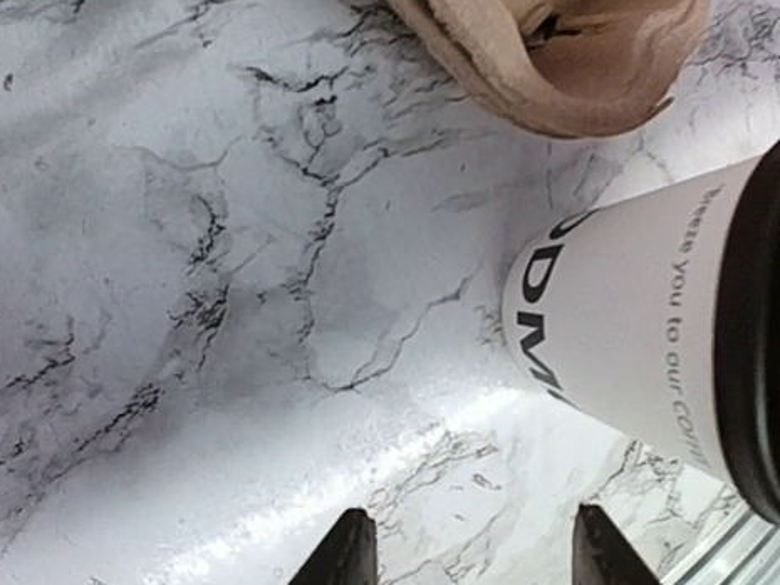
If the cup were slid straight up to the top edge of the photo, would it still be in the right half? -> yes
Would rotating the camera to the left push the cup further from the centre of view? -> yes
